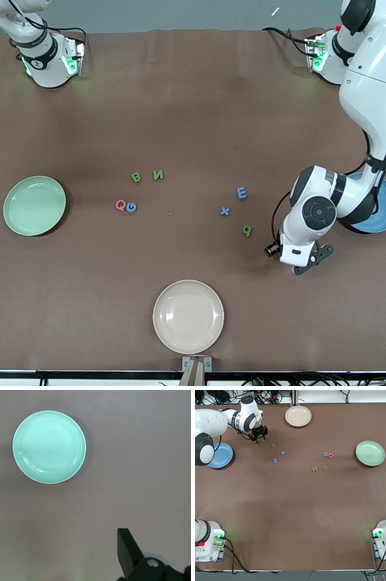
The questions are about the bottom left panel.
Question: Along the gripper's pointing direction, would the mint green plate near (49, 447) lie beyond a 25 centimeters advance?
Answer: yes

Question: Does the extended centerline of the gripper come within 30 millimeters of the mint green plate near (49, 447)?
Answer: no

